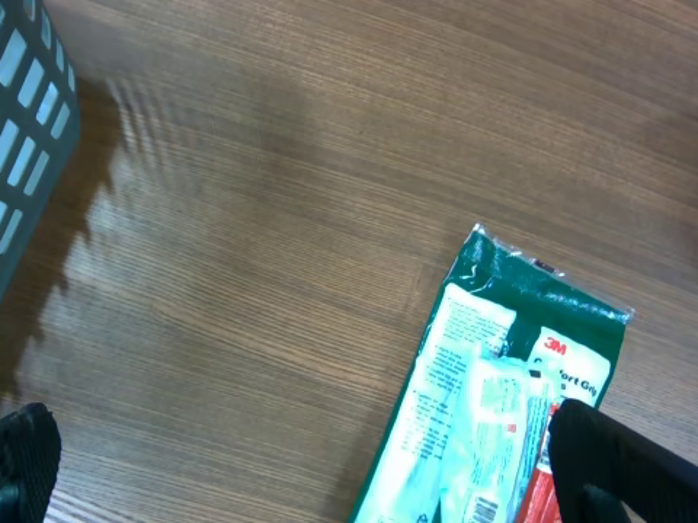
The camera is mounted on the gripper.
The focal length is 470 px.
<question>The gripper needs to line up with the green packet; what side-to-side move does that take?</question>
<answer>0.142 m to the right.</answer>
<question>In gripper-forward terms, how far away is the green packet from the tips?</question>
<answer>0.203 m.</answer>
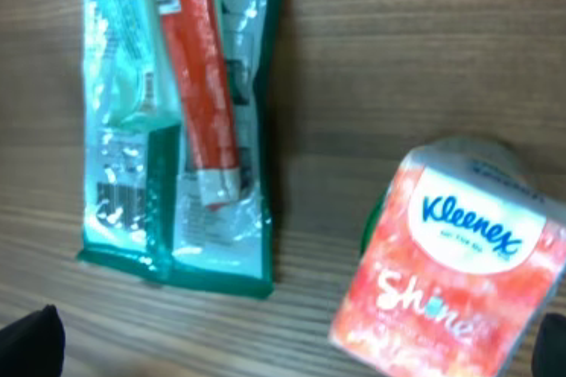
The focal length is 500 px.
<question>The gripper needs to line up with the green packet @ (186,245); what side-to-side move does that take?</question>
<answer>0.071 m to the left.</answer>
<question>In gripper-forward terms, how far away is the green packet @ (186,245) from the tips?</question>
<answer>0.186 m.</answer>
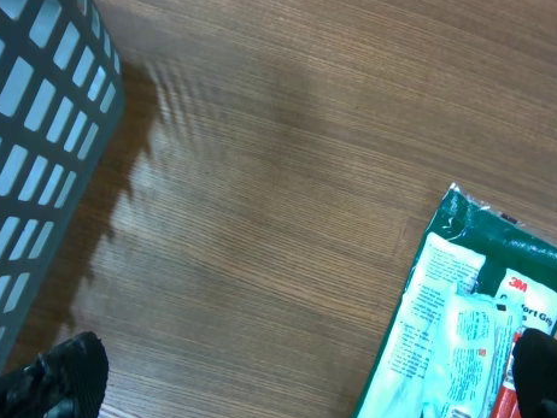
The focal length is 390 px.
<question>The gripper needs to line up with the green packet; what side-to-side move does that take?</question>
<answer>0.143 m to the right.</answer>
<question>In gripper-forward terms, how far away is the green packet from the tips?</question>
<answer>0.205 m.</answer>
